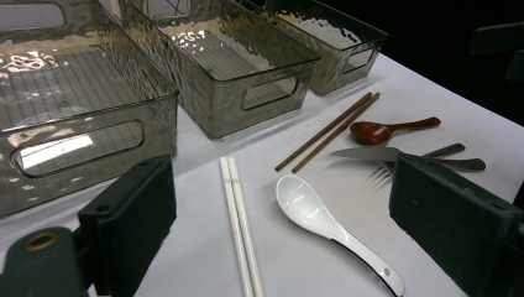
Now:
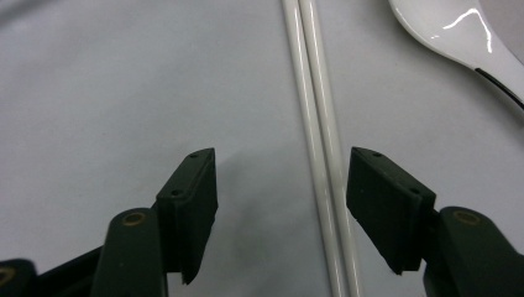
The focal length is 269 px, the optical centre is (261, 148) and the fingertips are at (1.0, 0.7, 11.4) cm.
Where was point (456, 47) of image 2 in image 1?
[317, 227]
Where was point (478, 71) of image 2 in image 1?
[333, 240]
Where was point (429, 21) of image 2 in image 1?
[300, 213]
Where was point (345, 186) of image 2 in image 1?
out of view
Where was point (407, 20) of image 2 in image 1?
[288, 213]
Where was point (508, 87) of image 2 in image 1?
[350, 248]
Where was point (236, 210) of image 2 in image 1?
out of view
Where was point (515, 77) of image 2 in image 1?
[353, 243]
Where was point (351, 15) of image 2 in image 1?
[264, 213]
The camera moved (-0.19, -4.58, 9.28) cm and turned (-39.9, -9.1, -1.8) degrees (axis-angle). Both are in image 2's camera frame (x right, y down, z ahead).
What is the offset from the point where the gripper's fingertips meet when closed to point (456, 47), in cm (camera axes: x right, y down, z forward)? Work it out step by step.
Same point in image 1: (317, 227)
Lens distortion: small
With the camera's turn undone = (317, 227) rotated by (39.9, 9.1, 1.8) degrees = (369, 32)
Parallax in x = 369 - 456 = -87 px
Pixels from centre = 369 - 261 = 108 px
Depth = (focal length * move right - pixels from centre * move ahead) / parallax = (269 * (-0.19) - 108 * 9.28) / (-87) = (-51.11 - 1002.24) / (-87) = -1053.35 / (-87) = 12.1 cm
Right of the camera = (x - centre x) * depth / focal length = (456 - 261) * 12.1 / 269 = 8.8 cm
Down from the camera = (y - centre y) * depth / focal length = (47 - 148) * 12.1 / 269 = -4.5 cm
Offset = (right, down, depth) - fingertips = (8.8, -4.5, 12.1) - (1.0, 0.7, 11.4) = (7.8, -5.2, 0.7) cm
Between the fingers? no
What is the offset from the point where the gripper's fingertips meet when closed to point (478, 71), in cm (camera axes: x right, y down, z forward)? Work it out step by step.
Same point in image 1: (333, 240)
Lens distortion: small
With the camera's turn undone = (333, 240) rotated by (39.9, 9.1, 1.8) degrees = (384, 47)
Parallax in x = 384 - 478 = -94 px
Pixels from centre = 384 - 261 = 123 px
Depth = (focal length * move right - pixels from centre * move ahead) / parallax = (269 * (-0.19) - 123 * 9.28) / (-94) = (-51.11 - 1141.44) / (-94) = -1192.55 / (-94) = 12.7 cm
Right of the camera ≈ 10.4 cm
Down from the camera ≈ -3.7 cm
Offset = (right, down, depth) - fingertips = (10.4, -3.7, 12.7) - (1.0, 0.7, 11.4) = (9.4, -4.4, 1.3) cm
Between the fingers? no
